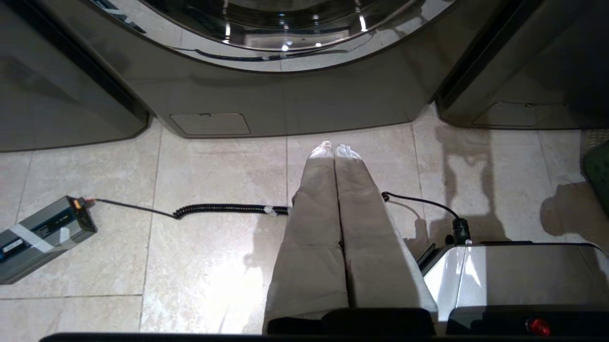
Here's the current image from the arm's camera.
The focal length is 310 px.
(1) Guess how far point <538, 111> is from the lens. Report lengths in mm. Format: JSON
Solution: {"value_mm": 696}
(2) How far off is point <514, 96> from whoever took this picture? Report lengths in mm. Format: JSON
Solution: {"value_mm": 641}
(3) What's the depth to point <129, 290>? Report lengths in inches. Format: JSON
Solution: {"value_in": 27.7}
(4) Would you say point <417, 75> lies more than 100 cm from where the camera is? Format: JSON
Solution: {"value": false}
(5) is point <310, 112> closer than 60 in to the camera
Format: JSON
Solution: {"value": true}
